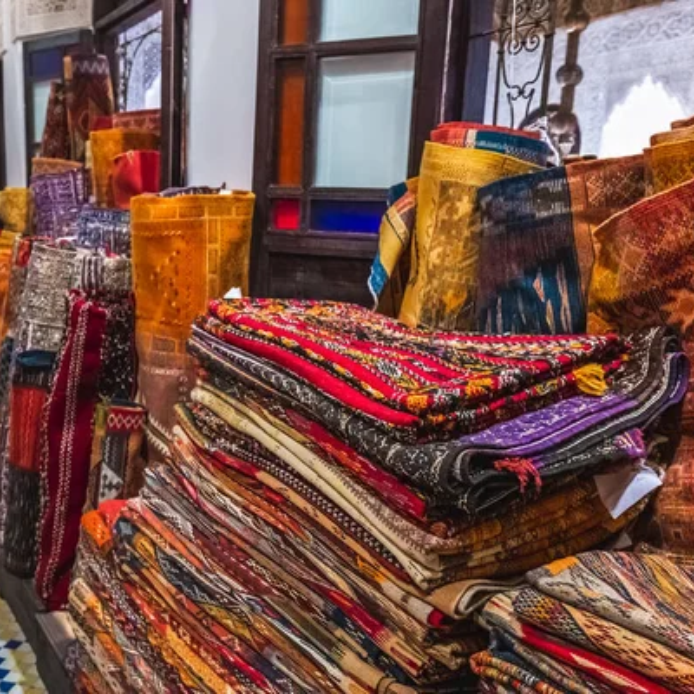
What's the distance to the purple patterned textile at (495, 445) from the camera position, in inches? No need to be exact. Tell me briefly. The purple patterned textile at (495, 445) lies at roughly 57 inches from the camera.
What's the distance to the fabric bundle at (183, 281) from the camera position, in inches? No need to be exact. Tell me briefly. The fabric bundle at (183, 281) lies at roughly 104 inches from the camera.
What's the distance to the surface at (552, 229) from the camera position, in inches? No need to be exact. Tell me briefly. The surface at (552, 229) lies at roughly 74 inches from the camera.
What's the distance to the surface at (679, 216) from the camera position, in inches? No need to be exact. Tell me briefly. The surface at (679, 216) lies at roughly 64 inches from the camera.
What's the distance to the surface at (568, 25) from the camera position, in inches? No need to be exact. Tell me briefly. The surface at (568, 25) lies at roughly 94 inches from the camera.
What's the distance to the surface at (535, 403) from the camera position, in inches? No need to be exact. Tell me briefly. The surface at (535, 403) lies at roughly 63 inches from the camera.
